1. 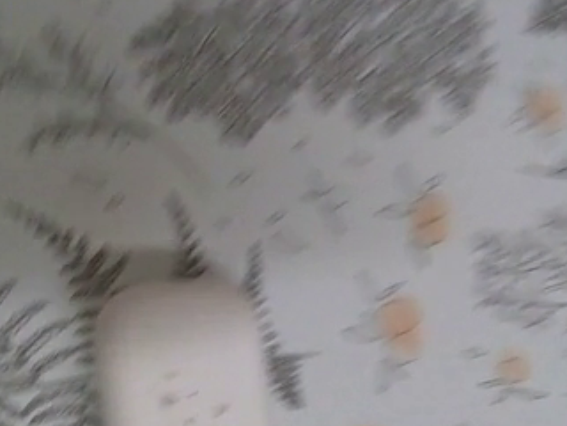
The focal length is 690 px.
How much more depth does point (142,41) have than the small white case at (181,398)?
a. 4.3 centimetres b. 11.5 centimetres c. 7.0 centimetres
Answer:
a
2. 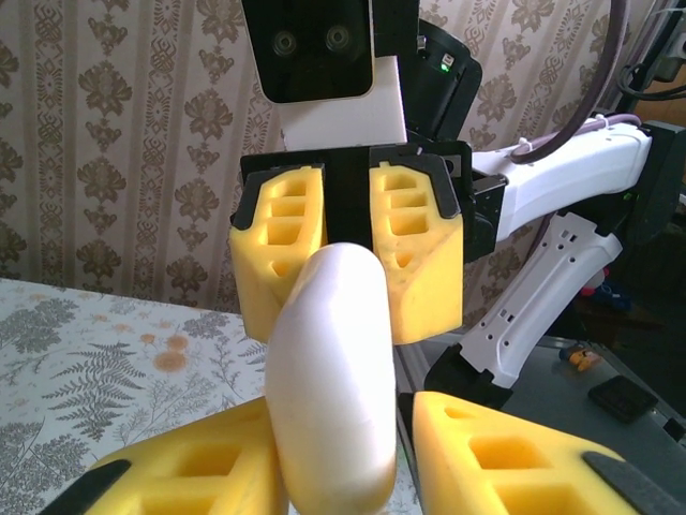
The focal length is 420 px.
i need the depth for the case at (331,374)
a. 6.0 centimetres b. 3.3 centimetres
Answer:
a
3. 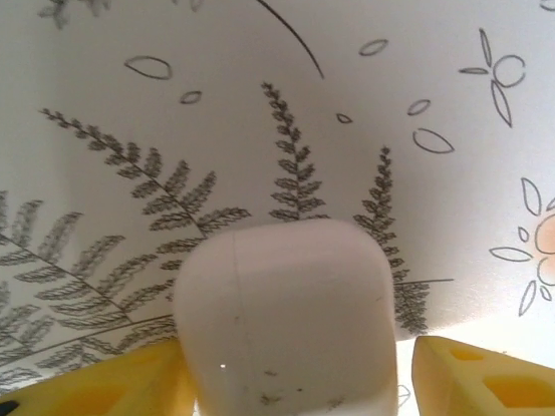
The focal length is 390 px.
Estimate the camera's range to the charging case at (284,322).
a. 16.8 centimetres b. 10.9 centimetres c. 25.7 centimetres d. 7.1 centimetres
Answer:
d
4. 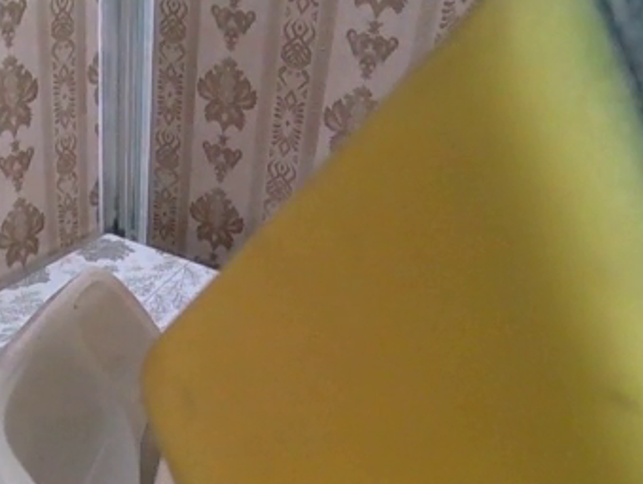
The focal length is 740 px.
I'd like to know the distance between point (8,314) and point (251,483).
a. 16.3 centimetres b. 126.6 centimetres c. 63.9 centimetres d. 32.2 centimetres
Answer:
c
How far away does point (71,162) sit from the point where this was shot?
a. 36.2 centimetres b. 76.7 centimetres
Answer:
b
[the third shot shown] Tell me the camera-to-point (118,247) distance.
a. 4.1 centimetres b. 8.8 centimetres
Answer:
b
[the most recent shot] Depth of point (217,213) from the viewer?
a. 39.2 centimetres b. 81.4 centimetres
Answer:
b
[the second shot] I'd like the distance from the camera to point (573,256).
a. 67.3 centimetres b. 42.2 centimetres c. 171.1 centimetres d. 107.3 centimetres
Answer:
b
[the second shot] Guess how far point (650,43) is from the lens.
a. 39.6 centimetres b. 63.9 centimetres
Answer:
b
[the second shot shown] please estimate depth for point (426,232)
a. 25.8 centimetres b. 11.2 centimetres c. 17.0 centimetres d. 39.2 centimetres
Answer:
b
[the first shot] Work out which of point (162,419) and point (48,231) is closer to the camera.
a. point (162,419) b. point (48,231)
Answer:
a
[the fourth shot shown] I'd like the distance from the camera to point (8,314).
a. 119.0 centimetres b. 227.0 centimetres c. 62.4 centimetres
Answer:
c
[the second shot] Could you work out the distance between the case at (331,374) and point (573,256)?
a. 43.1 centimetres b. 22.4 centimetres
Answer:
a
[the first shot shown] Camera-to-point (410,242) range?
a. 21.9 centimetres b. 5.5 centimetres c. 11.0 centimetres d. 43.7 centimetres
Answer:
a
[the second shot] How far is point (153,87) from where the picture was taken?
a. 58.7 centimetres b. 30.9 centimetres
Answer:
a
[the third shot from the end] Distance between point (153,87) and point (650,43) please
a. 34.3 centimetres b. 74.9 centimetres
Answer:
b
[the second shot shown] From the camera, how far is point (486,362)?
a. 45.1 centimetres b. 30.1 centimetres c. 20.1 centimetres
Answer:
a
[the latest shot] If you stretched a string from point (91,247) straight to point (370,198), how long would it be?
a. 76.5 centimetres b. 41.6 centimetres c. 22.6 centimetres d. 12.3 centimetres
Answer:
a
